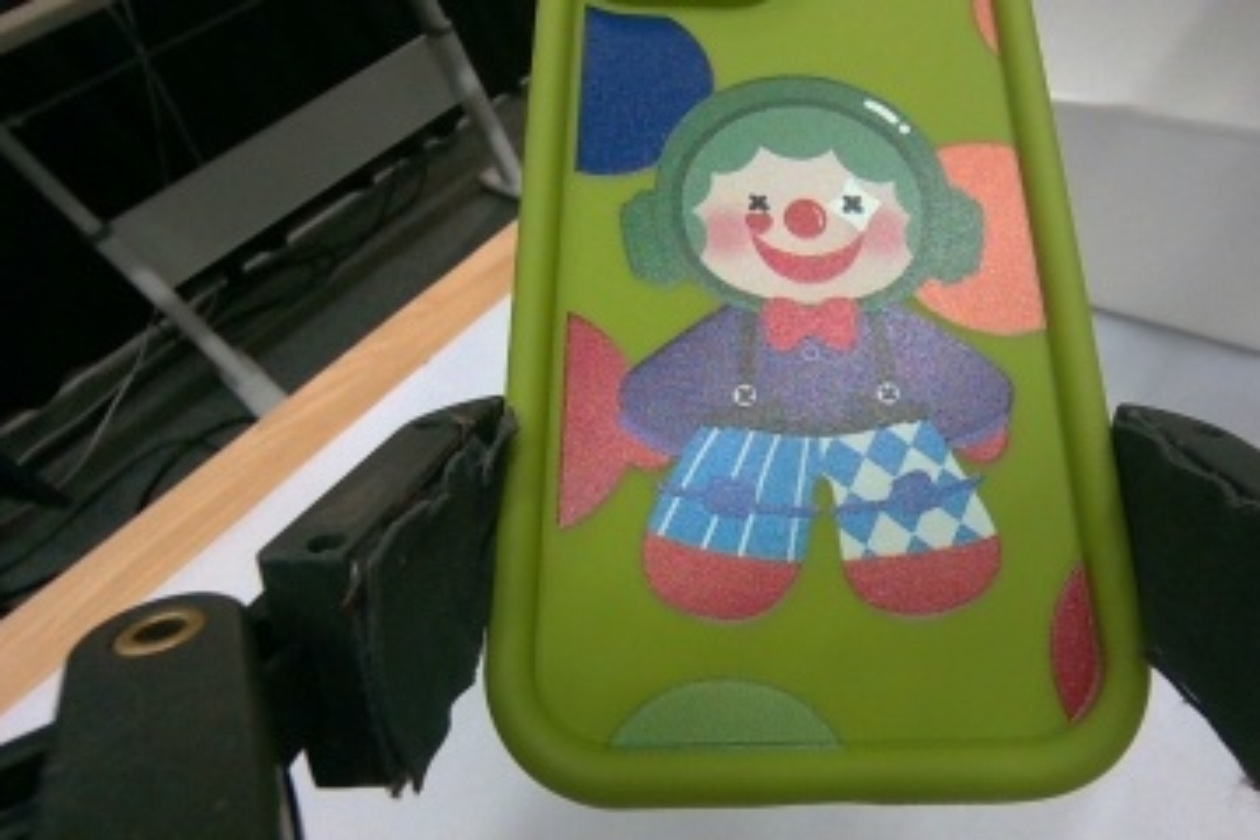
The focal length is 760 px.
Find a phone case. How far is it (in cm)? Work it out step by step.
Position in the image: (813, 610)
Edges: (512, 402), (1104, 402)
Apparent size = 1104 − 512 = 592 px
Actual size ≈ 6.8 cm
Depth = focal length × actual size / apparent size = 760 × 6.8 / 592 = 8.7 cm
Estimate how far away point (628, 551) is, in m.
0.083
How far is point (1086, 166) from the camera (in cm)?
26.7
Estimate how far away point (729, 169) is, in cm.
9.8
